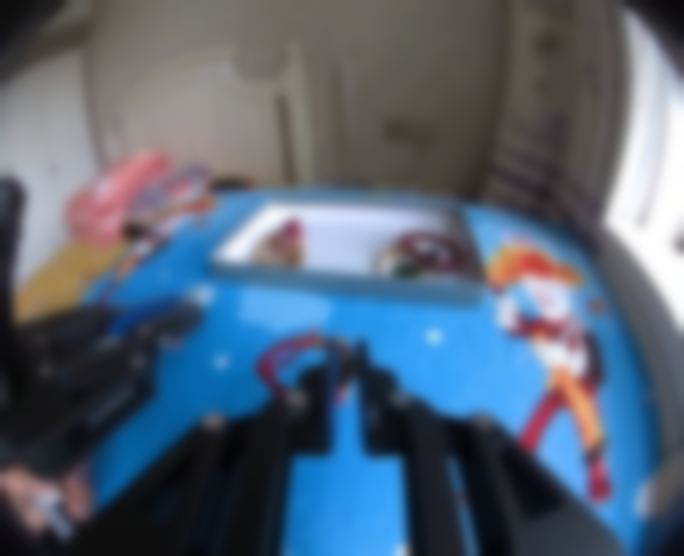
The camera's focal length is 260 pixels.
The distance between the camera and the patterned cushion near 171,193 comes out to 689 millimetres.
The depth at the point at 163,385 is 180 millimetres.
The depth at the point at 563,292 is 235 millimetres.
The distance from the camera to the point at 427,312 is 233 millimetres.
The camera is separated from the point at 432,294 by 228 millimetres.
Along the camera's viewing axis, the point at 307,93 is 747 millimetres out.
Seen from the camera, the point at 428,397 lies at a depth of 170 millimetres.
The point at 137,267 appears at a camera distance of 333 millimetres.
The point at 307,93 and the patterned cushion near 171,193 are 574 millimetres apart.
